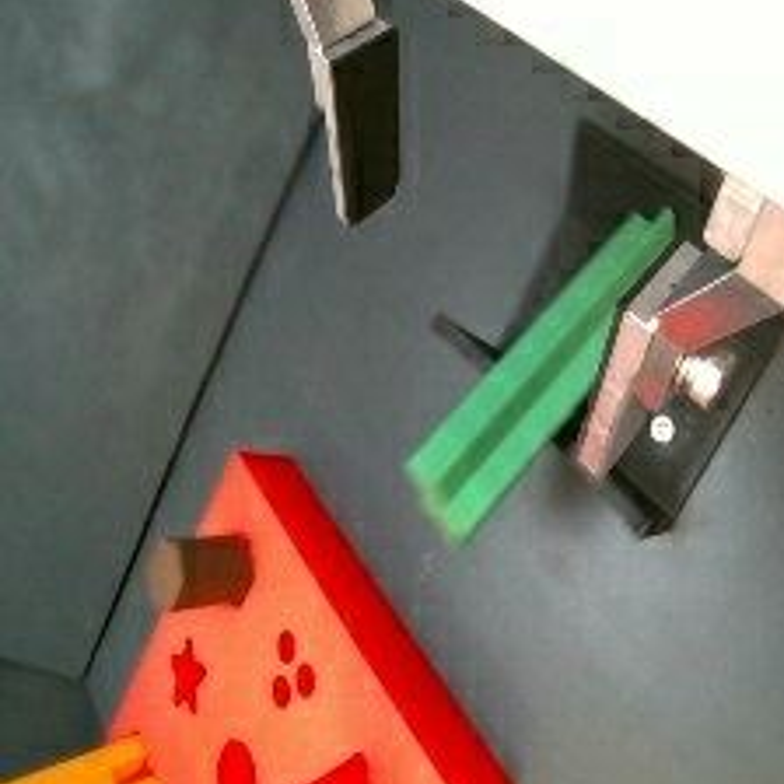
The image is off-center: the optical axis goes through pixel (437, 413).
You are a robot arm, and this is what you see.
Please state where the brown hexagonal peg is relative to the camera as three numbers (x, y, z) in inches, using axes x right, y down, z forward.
[-5.6, 2.6, 12.0]
